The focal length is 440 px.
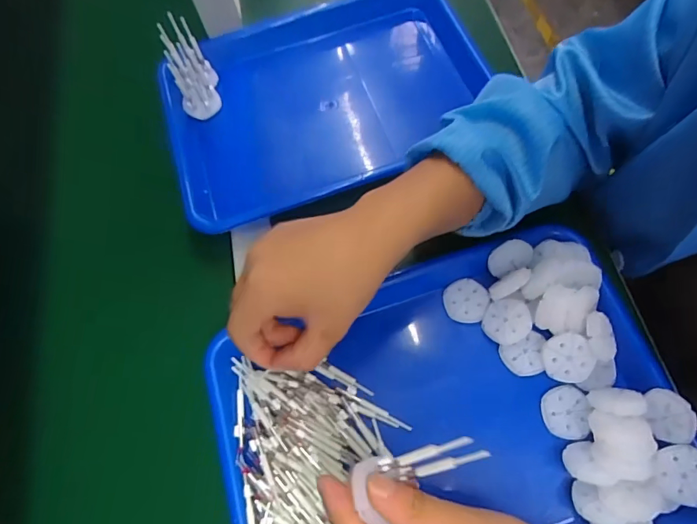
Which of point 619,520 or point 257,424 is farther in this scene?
point 257,424

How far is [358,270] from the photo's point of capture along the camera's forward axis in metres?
0.309

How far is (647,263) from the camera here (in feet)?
1.120

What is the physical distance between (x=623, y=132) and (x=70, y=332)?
79.1 centimetres

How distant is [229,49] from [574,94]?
380 mm

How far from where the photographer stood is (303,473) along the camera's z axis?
321 millimetres

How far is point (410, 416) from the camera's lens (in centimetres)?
38.6

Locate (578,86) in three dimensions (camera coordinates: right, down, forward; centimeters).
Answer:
(17.1, -13.0, 32.9)

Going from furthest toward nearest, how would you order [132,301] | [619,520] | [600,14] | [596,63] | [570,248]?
[600,14], [132,301], [570,248], [596,63], [619,520]

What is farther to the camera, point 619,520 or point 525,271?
point 525,271

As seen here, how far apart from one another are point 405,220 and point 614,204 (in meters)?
0.193

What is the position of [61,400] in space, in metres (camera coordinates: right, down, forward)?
(-0.452, 0.220, 0.713)

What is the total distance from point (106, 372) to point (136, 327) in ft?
0.279

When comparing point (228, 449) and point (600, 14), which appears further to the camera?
point (600, 14)

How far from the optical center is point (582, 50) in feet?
1.097

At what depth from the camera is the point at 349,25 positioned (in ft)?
1.773

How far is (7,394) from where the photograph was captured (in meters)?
0.673

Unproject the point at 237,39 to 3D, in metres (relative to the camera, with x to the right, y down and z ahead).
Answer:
(-0.126, -0.253, 0.524)

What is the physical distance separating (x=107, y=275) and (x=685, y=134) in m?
0.765

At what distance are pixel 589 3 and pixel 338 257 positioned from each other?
176.7 cm

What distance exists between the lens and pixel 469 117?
349 mm

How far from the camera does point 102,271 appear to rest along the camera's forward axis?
73.1cm

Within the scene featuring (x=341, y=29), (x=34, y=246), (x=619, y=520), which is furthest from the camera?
(x=34, y=246)
